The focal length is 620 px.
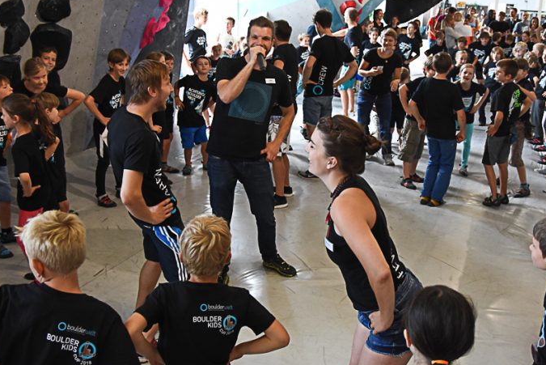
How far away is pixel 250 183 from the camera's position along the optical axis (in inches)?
167

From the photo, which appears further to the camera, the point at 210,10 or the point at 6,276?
the point at 210,10

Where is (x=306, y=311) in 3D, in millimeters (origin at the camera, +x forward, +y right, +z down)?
(3962, 213, 821)

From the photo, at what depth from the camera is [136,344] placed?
2.06 m

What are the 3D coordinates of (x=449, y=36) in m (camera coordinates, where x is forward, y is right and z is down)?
(11.95, 3.42, -2.83)

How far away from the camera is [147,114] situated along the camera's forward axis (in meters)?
3.20

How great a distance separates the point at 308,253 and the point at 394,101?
3.52m

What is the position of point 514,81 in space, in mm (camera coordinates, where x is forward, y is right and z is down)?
(5824, 2292, -962)

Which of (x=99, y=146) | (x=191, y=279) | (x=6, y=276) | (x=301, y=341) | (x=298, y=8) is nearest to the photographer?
(x=191, y=279)

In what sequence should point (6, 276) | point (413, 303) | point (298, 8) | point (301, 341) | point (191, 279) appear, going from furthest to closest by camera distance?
1. point (298, 8)
2. point (6, 276)
3. point (301, 341)
4. point (191, 279)
5. point (413, 303)

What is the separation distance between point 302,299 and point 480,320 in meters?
1.15

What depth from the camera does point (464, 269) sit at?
462 cm

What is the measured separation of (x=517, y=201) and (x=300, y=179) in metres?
2.24

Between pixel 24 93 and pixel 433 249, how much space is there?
11.1 feet

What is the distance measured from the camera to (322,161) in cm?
241

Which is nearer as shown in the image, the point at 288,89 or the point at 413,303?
the point at 413,303

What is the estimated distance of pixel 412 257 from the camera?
4.80m

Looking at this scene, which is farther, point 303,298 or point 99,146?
point 99,146

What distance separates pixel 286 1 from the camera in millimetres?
10992

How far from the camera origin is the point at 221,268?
2.18 m

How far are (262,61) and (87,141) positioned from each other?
386cm

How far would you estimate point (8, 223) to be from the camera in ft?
15.7

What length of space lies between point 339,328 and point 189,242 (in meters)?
1.89
